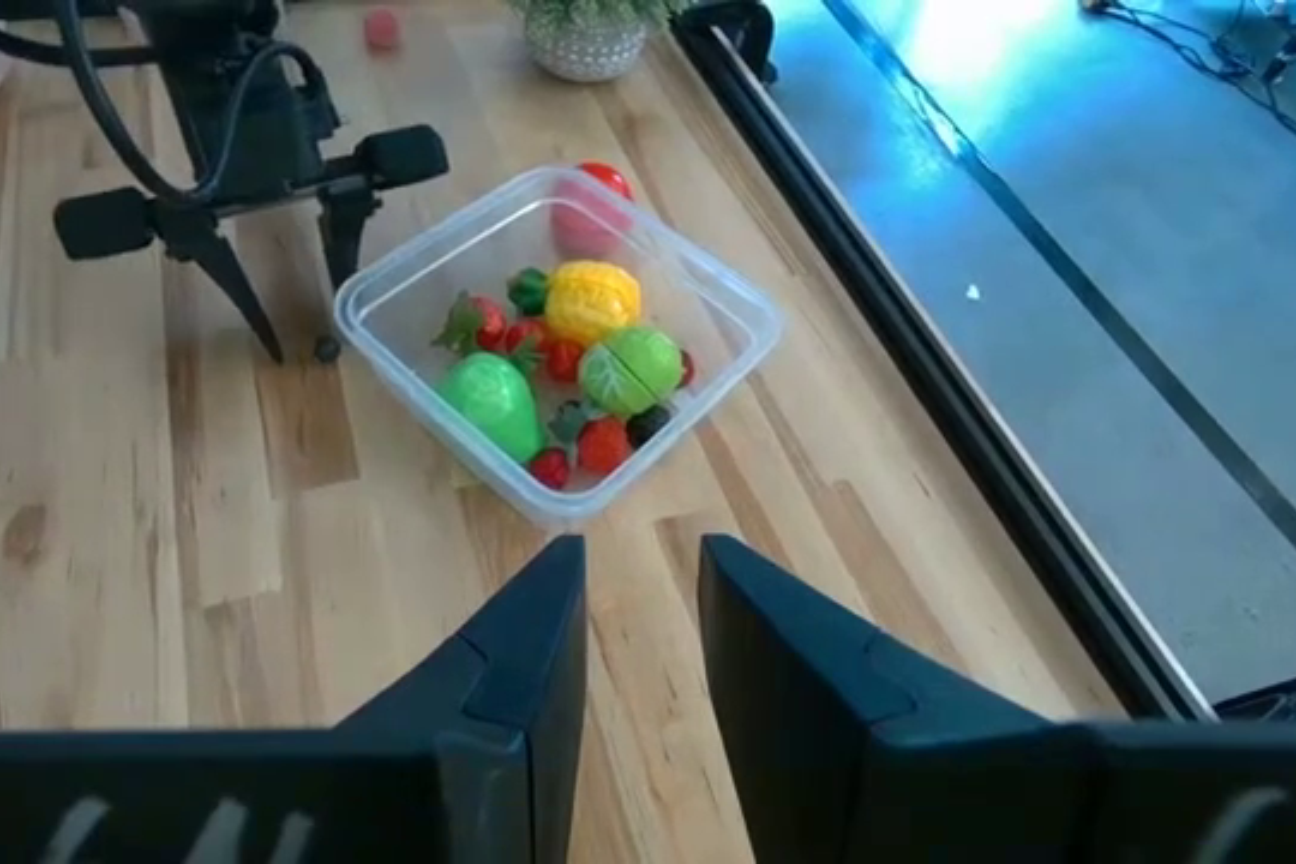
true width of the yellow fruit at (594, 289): 2.0 inches
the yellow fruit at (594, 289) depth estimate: 16.4 inches
